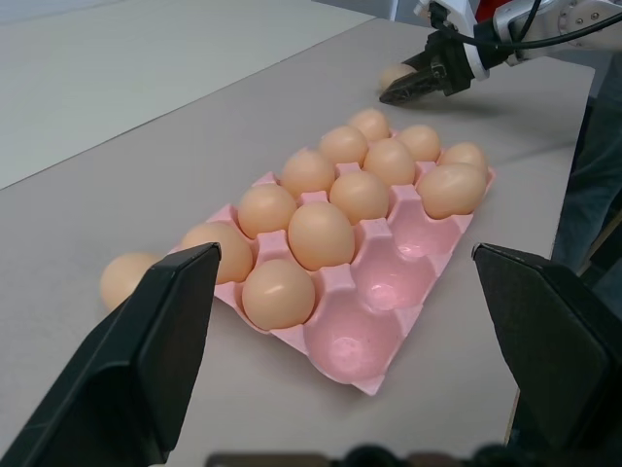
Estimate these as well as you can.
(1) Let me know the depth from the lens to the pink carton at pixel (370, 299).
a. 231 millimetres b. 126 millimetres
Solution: a
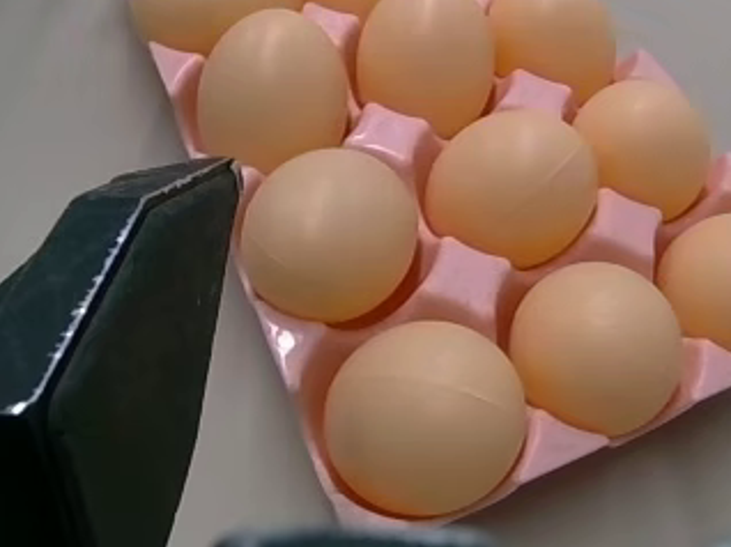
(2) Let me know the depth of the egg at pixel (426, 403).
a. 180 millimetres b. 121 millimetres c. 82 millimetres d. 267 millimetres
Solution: a
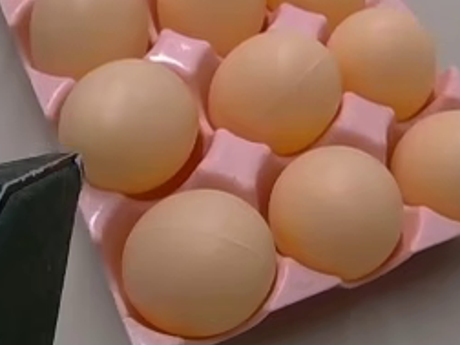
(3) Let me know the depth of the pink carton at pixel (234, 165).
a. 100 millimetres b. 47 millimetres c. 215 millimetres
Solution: c
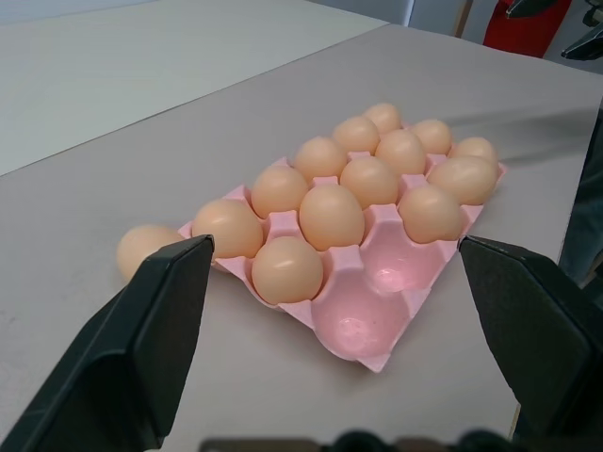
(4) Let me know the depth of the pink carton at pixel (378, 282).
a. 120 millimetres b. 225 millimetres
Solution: b
